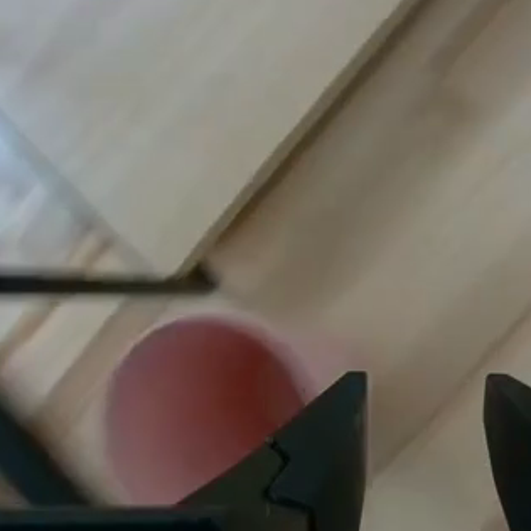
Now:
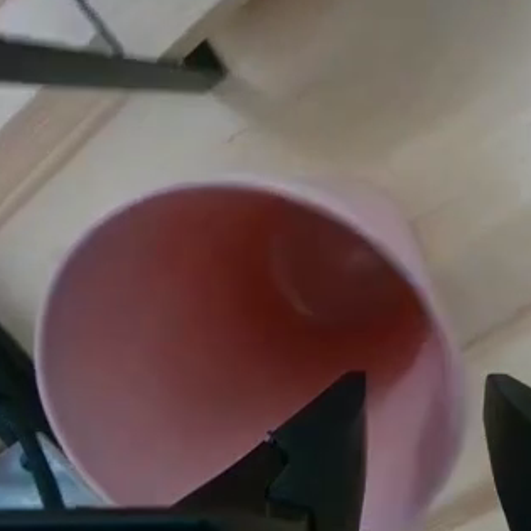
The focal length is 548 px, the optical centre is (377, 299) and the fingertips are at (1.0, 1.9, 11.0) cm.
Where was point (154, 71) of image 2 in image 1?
[166, 282]
